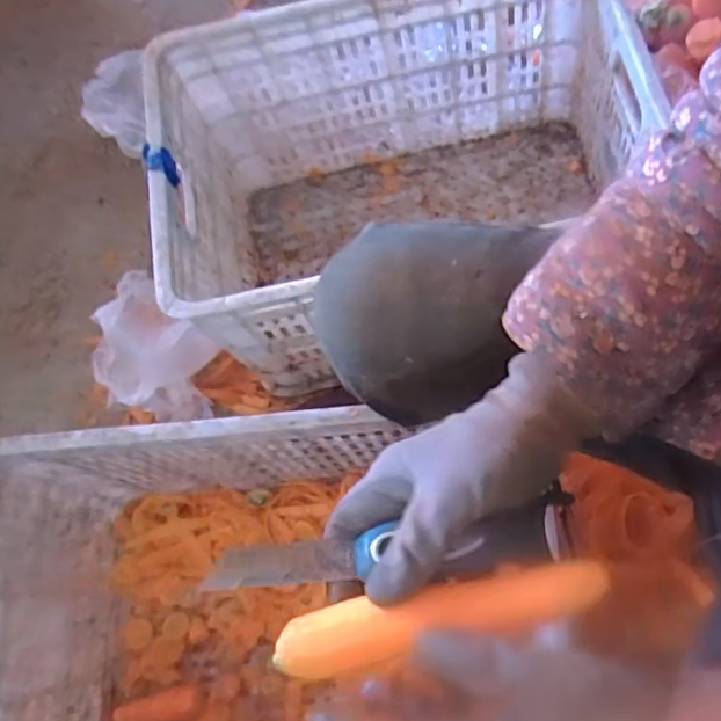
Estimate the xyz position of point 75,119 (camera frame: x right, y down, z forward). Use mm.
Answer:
(-501, -438, 1301)

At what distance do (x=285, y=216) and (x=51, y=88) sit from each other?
0.630 metres

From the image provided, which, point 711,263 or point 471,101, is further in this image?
point 471,101

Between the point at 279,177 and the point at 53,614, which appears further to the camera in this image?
the point at 279,177

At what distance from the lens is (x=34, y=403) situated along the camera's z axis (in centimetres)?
102.2

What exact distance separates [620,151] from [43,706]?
0.870 metres

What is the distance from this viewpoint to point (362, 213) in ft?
3.217

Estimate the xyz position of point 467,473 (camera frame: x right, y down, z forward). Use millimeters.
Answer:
(52, 53, 297)

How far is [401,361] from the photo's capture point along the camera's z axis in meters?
0.407

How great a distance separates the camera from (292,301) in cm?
65.9

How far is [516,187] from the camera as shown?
0.937 meters

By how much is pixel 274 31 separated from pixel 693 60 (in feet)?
1.699

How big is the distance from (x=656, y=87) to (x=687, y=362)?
0.436m

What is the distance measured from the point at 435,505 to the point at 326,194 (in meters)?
0.807

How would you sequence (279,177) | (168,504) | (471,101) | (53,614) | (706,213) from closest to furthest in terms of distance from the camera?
(706,213) → (53,614) → (168,504) → (471,101) → (279,177)

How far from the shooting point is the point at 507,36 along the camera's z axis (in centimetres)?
84.0

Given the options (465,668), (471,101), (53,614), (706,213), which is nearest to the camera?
(465,668)

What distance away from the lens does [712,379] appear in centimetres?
34.7

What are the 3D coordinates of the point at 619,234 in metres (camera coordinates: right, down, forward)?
(0.129, -0.062, 0.305)

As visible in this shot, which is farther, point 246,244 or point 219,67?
point 246,244

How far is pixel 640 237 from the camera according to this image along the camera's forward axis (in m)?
0.300

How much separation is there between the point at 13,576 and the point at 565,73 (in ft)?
2.968

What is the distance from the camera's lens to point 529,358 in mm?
316
